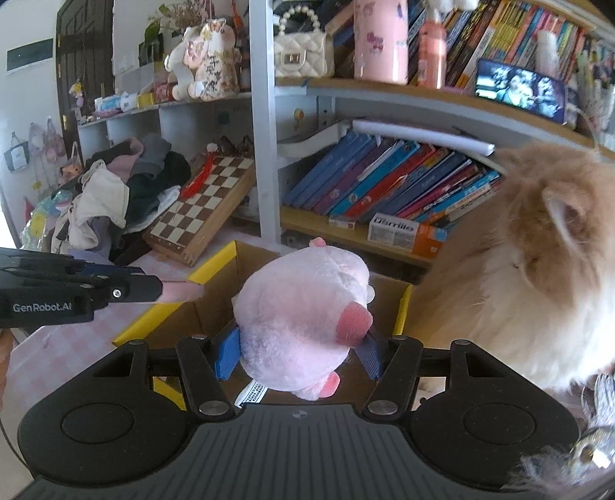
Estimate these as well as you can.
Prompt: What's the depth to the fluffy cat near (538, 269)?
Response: 15.2 cm from the camera.

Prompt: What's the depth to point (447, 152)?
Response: 42.9 cm from the camera.

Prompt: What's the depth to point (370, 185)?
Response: 53.2 cm from the camera.

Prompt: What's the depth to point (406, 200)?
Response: 50.8 cm from the camera.

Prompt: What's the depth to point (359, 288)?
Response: 13.3 cm from the camera.

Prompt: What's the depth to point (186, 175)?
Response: 69.1 cm from the camera.

